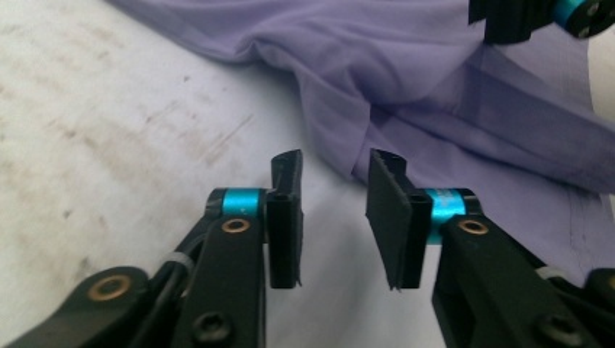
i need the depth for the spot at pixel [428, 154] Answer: Maybe 5.0in.
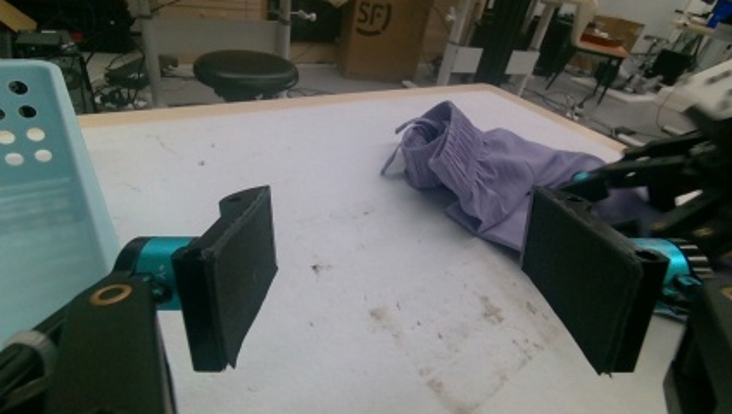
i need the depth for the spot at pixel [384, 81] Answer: Maybe 105.4in.
